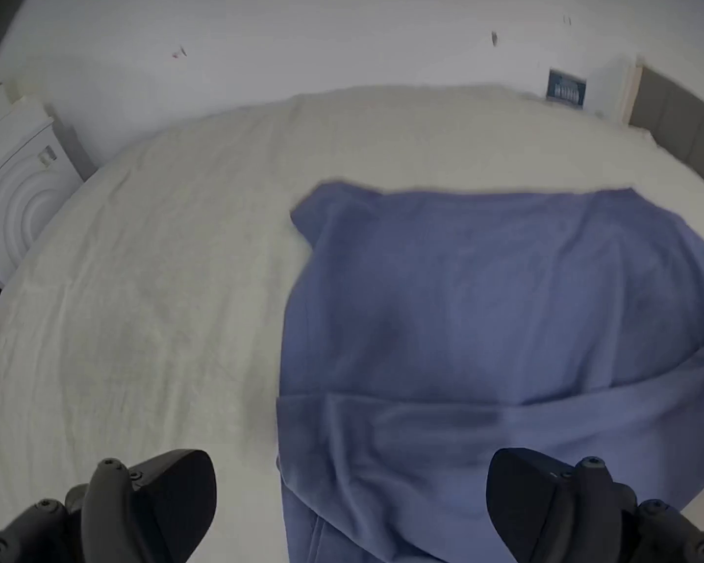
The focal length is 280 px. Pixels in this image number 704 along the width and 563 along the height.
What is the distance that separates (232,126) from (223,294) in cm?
53.6

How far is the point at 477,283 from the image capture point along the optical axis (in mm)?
205

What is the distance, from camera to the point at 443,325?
0.187m

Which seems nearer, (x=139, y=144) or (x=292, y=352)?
(x=292, y=352)

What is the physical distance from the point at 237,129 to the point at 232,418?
598 millimetres

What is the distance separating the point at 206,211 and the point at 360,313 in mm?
240

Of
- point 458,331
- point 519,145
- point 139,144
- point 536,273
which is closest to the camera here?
point 458,331

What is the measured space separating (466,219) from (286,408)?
0.226 m

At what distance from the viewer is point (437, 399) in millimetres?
156

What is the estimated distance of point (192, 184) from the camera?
14.42 inches

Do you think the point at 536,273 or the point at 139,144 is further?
the point at 139,144

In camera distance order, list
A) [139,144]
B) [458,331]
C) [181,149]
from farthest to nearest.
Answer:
[139,144], [181,149], [458,331]

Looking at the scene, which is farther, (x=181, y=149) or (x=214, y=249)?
(x=181, y=149)

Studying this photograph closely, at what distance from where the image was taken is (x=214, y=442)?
0.483 ft

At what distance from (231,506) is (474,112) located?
26.51 inches

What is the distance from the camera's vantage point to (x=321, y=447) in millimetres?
143

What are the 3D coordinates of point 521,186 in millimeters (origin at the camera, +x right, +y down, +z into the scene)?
(200, -119, 284)

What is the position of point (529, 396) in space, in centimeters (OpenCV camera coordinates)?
(11.8, 7.3, 14.9)

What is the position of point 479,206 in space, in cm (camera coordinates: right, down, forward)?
(13.0, -8.0, 26.2)

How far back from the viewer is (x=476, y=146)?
1.153ft

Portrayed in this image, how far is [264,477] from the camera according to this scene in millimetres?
133

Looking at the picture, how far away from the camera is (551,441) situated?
0.126 meters

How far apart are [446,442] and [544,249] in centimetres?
19.8
